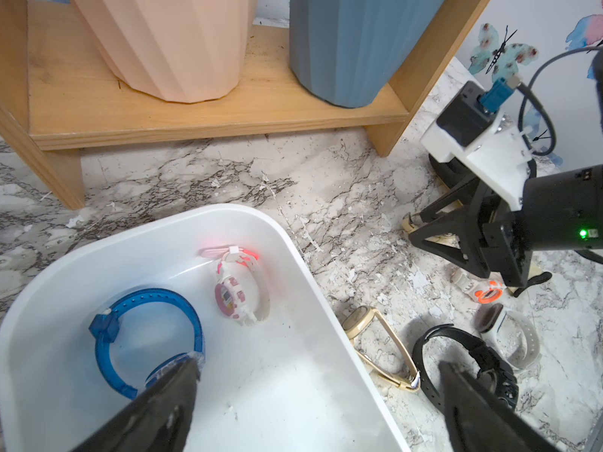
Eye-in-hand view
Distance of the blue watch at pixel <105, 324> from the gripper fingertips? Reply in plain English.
16.5 centimetres away.

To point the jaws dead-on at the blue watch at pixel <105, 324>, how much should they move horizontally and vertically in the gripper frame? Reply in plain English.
To line the gripper up with the blue watch at pixel <105, 324> in its own frame, it should move 14.5 centimetres to the left and 4.4 centimetres down.

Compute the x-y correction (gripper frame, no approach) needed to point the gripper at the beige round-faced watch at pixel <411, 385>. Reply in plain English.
Slide 8.6 centimetres to the right and 13.1 centimetres down.

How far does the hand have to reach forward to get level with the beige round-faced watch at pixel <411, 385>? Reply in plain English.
Approx. 8.2 centimetres.

